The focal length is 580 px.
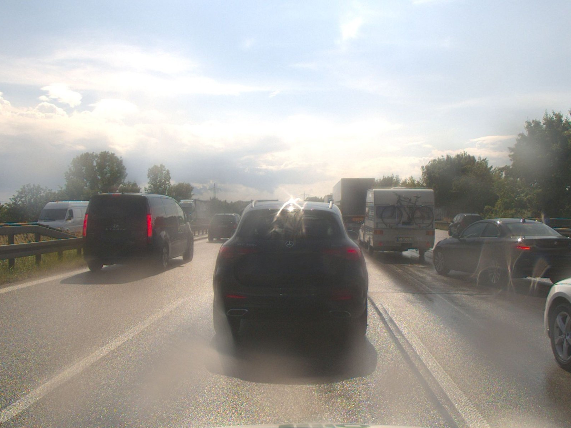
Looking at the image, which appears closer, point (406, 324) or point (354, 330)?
point (354, 330)

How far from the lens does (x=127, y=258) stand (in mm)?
13899

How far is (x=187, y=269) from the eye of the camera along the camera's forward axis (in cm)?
1558

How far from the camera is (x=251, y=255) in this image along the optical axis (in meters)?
6.32

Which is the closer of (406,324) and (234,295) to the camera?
(234,295)

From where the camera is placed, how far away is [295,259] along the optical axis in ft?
20.6

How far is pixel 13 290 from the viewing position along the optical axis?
11.3 metres

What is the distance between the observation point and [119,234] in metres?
14.0

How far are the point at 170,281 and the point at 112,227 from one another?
2242 millimetres

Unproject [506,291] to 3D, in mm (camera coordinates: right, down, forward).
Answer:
(4620, 1540, 11982)

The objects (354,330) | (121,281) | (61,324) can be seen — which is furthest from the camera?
(121,281)

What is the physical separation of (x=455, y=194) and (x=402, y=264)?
53.4 m

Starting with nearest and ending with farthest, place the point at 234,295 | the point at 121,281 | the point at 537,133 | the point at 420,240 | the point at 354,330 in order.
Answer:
the point at 234,295 < the point at 354,330 < the point at 121,281 < the point at 420,240 < the point at 537,133

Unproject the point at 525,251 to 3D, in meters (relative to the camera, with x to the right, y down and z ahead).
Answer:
(4.85, 0.72, 11.59)

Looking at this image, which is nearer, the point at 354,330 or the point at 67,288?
the point at 354,330

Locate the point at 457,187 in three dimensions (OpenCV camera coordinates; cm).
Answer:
(1959, -294, 6526)

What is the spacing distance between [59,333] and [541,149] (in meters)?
42.1

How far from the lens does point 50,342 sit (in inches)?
268

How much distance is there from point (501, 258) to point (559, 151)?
110ft

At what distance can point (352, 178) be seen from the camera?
142ft

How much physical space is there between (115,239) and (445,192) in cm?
6208

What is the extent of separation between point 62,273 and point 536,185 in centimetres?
4193

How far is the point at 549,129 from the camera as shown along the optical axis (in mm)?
43869
